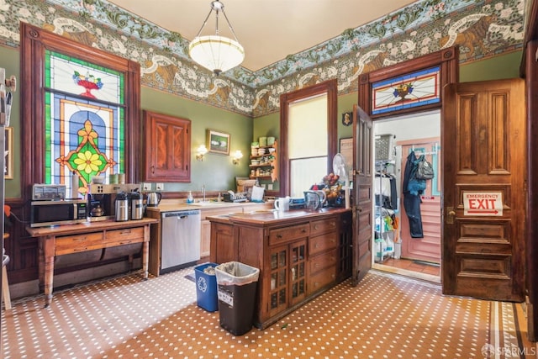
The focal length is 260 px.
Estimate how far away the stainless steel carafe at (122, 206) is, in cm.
327.7
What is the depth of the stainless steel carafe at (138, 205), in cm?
343.8
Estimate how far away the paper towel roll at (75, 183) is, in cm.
326.8
